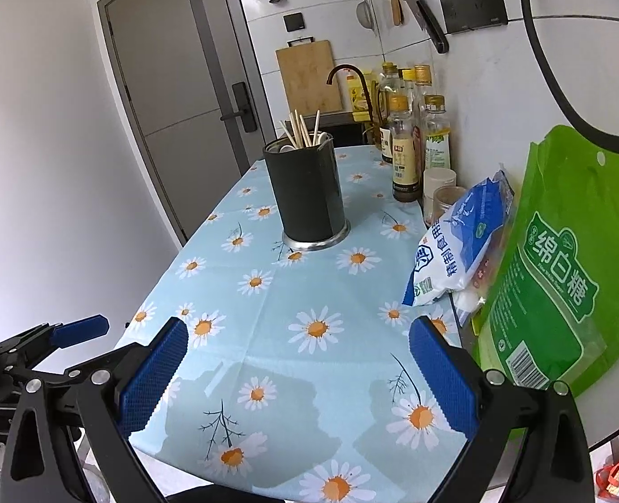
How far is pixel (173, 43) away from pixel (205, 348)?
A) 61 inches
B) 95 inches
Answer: A
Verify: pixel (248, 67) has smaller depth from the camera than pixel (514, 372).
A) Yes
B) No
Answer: B
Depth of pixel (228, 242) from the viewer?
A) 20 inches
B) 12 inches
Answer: A
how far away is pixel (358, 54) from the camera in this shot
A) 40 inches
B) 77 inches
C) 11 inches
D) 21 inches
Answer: A
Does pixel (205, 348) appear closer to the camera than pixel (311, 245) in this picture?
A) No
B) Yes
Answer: B
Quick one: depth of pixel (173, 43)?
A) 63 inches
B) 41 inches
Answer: B
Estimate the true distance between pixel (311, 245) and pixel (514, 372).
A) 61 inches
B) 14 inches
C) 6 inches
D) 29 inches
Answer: B
